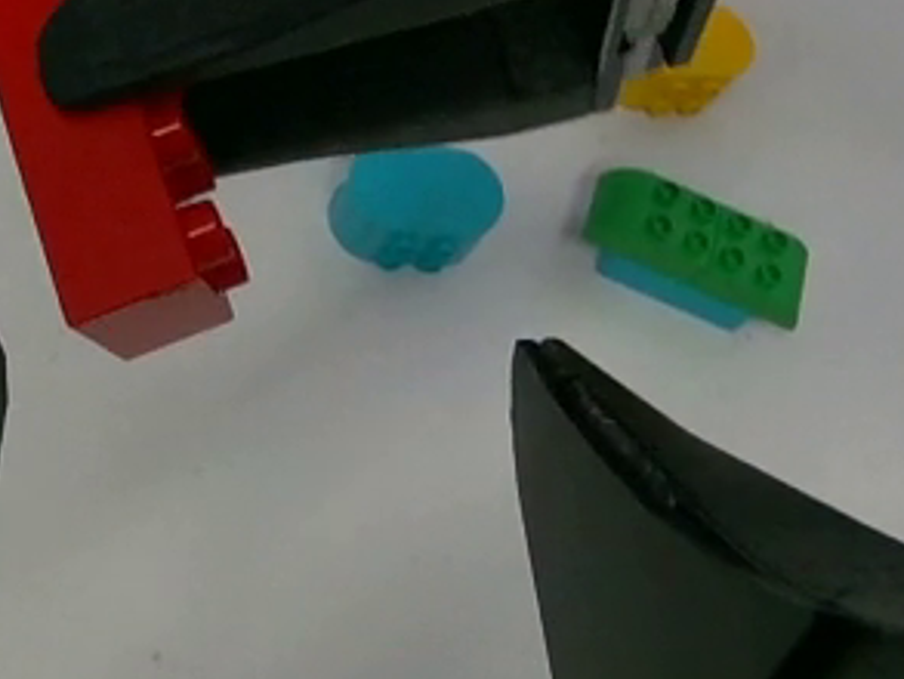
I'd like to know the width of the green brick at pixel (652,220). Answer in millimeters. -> 34 mm
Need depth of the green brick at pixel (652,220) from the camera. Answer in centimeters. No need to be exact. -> 47 cm
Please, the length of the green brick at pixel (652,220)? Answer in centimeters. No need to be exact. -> 9 cm
